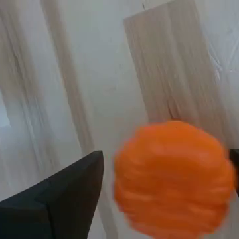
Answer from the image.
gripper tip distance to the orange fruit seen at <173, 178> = 2.7 centimeters
